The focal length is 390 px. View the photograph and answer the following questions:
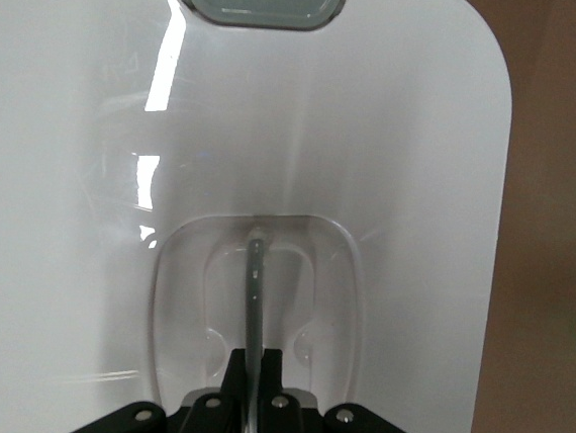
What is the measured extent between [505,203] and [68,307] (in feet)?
1.661

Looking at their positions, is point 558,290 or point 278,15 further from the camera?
point 558,290

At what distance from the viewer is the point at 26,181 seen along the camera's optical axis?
16.4cm

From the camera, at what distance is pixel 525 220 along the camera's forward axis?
518mm

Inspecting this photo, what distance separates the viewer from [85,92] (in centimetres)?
16.3

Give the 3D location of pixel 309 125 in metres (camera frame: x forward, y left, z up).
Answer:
(0.180, -0.010, 0.041)

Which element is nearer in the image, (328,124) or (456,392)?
(328,124)

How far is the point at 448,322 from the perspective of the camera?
0.656ft

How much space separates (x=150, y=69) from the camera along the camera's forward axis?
0.165 meters

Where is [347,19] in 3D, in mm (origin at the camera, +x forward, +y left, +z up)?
(169, -25, 84)

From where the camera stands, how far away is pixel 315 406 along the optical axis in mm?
121

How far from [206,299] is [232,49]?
0.113 meters

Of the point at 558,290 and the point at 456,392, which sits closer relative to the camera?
the point at 456,392

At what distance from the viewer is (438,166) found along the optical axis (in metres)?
0.185

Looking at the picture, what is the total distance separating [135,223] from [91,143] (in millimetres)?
40

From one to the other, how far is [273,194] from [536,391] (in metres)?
0.602

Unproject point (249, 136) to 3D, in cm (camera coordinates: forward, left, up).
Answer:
(17.9, 1.8, 3.6)

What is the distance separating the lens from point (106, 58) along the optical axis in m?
0.160

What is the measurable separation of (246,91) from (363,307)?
0.382 ft

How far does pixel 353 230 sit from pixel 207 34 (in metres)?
0.109

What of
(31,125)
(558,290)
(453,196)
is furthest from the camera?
(558,290)

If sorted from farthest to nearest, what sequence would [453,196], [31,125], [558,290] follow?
[558,290]
[453,196]
[31,125]

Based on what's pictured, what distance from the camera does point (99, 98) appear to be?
165 millimetres
